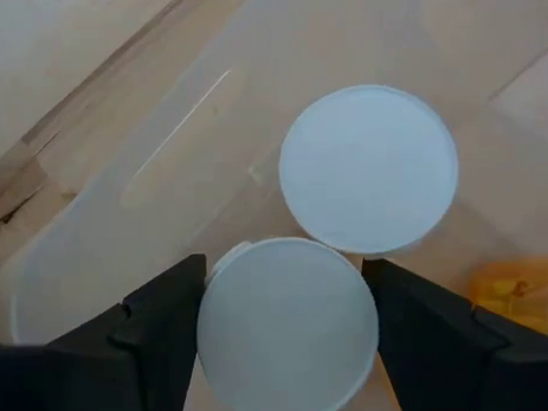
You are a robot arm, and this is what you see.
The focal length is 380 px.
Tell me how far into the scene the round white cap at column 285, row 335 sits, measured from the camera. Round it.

0.09 m

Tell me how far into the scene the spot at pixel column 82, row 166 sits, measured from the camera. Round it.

0.19 m

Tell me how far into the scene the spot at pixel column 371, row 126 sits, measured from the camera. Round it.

0.09 m

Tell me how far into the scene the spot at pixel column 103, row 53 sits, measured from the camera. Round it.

0.19 m

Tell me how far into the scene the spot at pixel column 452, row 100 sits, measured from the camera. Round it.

0.18 m

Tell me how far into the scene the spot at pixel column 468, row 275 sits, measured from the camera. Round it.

0.17 m

